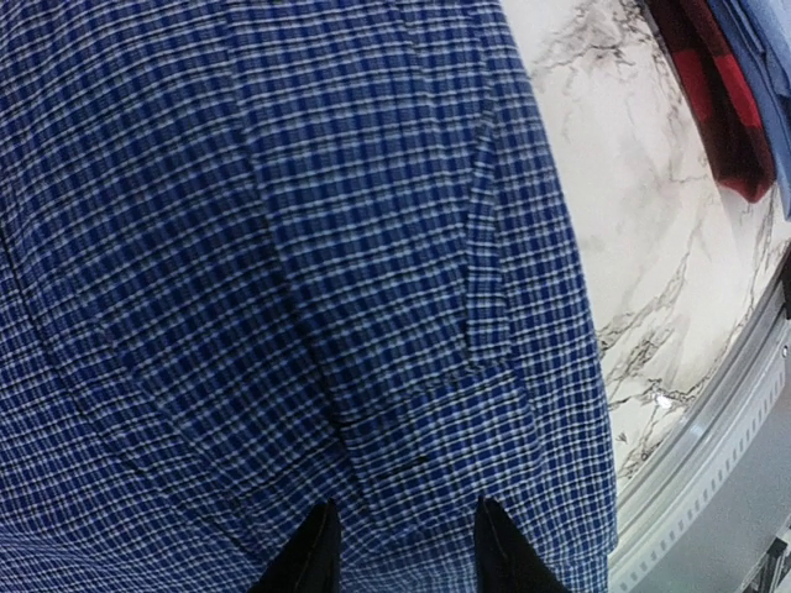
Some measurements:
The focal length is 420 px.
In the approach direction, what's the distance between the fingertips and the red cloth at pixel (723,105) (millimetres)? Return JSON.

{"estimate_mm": 125}

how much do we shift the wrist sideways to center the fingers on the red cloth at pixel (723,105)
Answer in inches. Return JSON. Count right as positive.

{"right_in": 6.6}

